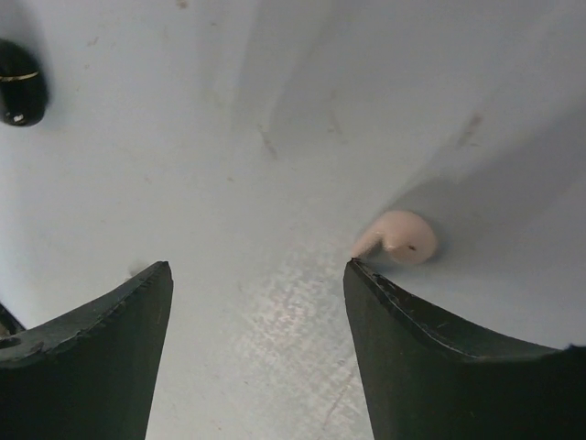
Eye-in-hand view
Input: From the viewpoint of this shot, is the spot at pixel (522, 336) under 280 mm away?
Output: Yes
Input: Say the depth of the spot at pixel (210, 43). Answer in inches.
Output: 5.5 in
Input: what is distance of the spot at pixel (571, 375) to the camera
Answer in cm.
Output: 4.8 cm
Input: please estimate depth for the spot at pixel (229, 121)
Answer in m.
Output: 0.150 m
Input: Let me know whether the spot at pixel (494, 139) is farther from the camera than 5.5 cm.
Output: Yes
